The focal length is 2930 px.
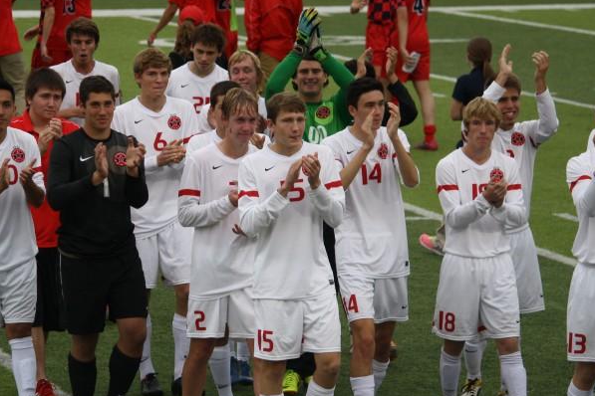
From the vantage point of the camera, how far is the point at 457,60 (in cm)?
4966

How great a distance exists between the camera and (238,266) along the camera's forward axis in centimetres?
1649

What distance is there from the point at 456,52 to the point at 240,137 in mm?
35296

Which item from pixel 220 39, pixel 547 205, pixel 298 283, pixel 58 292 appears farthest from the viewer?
pixel 547 205

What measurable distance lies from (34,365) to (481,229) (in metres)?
2.74

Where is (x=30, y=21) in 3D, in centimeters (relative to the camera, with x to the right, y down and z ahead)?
(-528, -350, 5797)

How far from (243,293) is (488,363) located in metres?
4.40

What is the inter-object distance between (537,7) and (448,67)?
1827 cm

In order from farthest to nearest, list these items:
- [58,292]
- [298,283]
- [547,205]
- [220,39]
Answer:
[547,205] → [220,39] → [58,292] → [298,283]

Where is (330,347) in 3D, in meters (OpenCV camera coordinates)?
(0.17, 0.79, 15.36)

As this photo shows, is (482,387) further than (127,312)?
Yes

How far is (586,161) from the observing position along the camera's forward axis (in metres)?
16.3

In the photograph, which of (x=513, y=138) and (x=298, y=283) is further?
(x=513, y=138)

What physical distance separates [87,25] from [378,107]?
19.1 ft

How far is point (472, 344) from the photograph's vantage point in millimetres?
18306

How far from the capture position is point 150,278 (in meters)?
19.0

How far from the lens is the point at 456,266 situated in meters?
17.3

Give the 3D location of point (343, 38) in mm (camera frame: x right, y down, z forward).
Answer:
(854, -2982, 54707)

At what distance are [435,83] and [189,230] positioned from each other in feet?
86.2

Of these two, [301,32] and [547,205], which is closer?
[301,32]

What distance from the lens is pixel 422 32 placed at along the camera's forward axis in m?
37.2

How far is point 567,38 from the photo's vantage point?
55298mm

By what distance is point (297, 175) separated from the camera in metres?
14.7
